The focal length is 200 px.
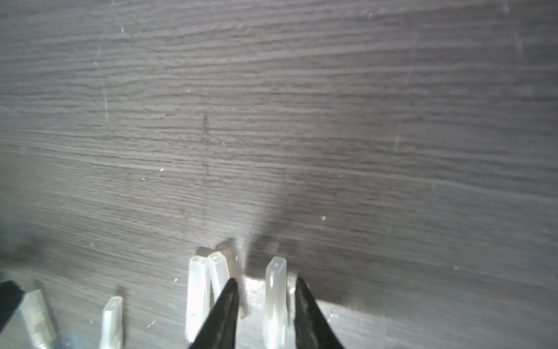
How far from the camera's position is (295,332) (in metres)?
0.100

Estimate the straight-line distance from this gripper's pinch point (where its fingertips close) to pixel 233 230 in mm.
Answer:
32

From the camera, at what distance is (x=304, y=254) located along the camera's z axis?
95mm

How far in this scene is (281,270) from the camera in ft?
0.312

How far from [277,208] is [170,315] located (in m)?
0.101

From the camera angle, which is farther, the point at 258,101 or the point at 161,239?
the point at 161,239

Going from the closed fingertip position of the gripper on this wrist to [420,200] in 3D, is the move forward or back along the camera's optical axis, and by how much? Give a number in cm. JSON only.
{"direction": "back", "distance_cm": 1.7}

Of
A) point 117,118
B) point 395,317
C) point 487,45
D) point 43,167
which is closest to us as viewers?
point 487,45

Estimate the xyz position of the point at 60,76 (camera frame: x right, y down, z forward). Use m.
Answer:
(-0.125, -0.056, 0.116)

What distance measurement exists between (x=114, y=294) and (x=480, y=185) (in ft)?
0.692

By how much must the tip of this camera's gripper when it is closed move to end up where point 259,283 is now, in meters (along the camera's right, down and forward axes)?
(-0.006, 0.003, 0.008)

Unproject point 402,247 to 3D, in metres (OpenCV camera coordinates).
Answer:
(0.057, 0.029, 0.083)

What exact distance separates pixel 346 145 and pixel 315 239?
43 mm

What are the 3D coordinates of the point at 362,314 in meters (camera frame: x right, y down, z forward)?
(0.044, 0.061, 0.092)

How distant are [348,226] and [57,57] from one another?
184 mm

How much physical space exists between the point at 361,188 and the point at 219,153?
0.068m

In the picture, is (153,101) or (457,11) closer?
(457,11)

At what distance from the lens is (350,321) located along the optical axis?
0.094 meters

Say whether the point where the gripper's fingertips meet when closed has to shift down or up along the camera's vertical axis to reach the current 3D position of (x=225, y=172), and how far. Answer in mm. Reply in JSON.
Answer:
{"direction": "up", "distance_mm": 52}

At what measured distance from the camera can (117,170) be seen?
0.382ft

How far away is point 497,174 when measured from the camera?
0.232 ft

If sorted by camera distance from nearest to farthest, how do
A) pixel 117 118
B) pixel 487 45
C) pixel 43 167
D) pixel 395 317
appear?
pixel 487 45 < pixel 395 317 < pixel 117 118 < pixel 43 167

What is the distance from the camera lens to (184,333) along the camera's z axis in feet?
0.409

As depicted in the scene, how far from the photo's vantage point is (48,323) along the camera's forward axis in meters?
0.160

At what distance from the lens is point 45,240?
0.147 m

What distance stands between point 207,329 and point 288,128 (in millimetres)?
77

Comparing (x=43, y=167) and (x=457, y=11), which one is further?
(x=43, y=167)
